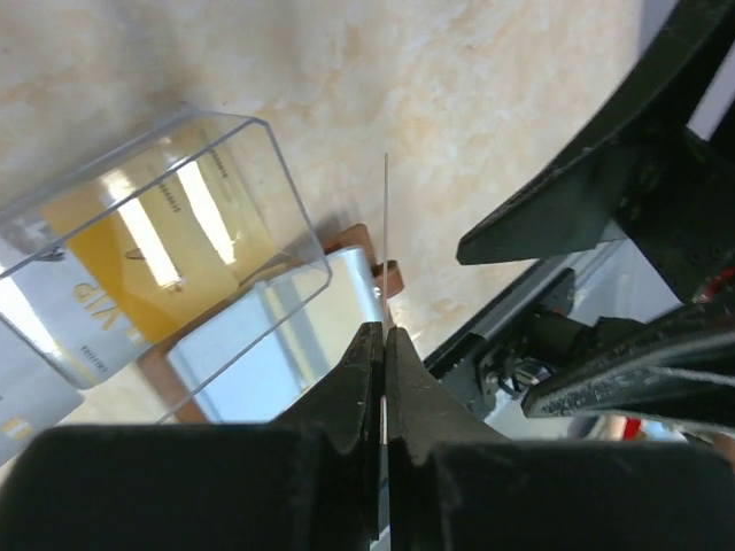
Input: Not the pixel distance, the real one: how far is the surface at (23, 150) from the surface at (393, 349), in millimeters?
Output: ~186 millimeters
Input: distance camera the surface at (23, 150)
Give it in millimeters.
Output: I'd say 207 millimeters.
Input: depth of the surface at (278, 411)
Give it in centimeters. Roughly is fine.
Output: The camera is 34 centimeters from the surface at (278, 411).
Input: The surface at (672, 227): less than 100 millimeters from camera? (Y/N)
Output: N
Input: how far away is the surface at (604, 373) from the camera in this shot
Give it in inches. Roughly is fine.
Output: I'd estimate 5 inches.
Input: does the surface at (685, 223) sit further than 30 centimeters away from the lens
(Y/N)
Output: N
